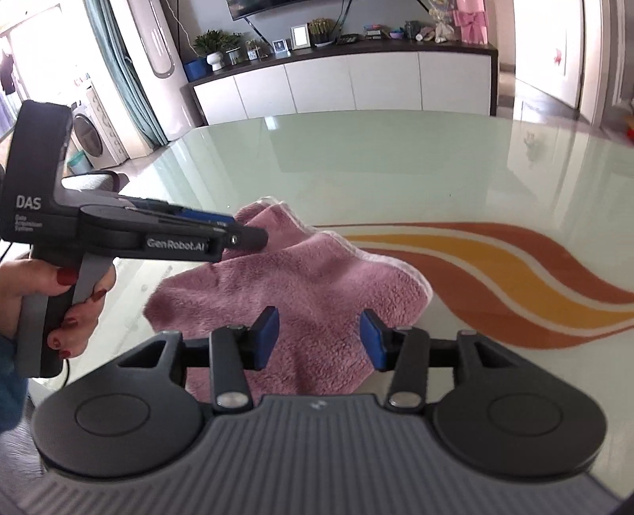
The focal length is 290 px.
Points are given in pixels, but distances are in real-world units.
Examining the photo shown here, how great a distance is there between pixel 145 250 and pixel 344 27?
1969mm

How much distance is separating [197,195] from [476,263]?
1.320 ft

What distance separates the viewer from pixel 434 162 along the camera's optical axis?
1.207 ft

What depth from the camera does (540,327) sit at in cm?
18.4

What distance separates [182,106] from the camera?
199.1cm

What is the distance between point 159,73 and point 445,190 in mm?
2304

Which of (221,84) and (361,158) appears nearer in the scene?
(361,158)

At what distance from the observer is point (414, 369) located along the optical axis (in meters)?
0.071

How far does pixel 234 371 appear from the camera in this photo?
0.069 metres

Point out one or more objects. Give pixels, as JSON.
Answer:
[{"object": "pink fluffy towel", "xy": [301, 285]}]

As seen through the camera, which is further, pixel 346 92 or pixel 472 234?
pixel 346 92

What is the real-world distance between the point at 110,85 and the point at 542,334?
9.103ft

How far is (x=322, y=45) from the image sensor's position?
5.120ft

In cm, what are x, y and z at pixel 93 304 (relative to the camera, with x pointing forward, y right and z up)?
(15.0, -14.7, -3.9)

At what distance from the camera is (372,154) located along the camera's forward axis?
16.11 inches

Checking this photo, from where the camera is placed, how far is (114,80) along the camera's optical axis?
166.7cm

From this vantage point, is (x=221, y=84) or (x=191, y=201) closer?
(x=191, y=201)

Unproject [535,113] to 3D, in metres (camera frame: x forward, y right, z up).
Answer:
(1.526, 1.574, 0.946)
